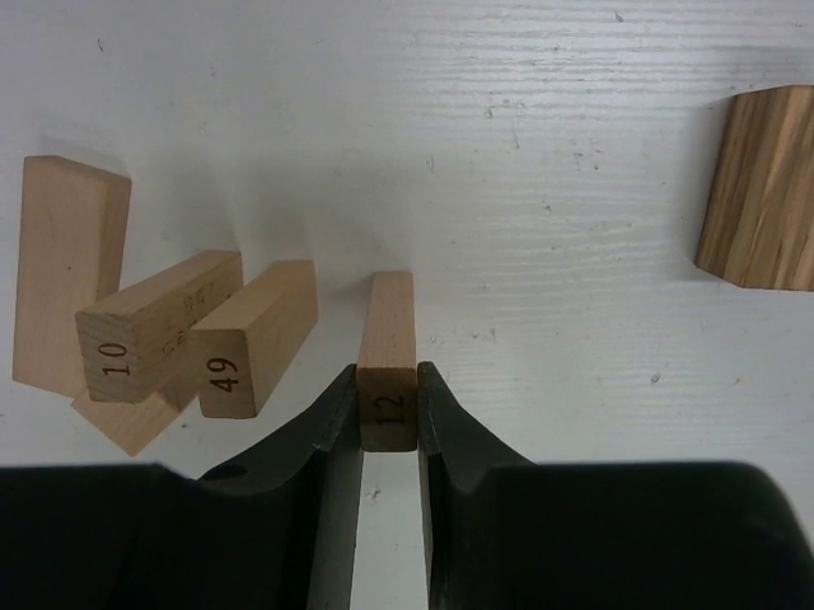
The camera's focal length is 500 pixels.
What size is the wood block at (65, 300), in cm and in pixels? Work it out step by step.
True size ≈ 8.9 cm
Edge pixels: (57, 392), (78, 163)
Size in pixels = sqrt((78 - 57)^2 + (392 - 163)^2) = 230 px
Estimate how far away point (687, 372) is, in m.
0.198
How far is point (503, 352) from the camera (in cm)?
19.9
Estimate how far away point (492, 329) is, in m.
0.196
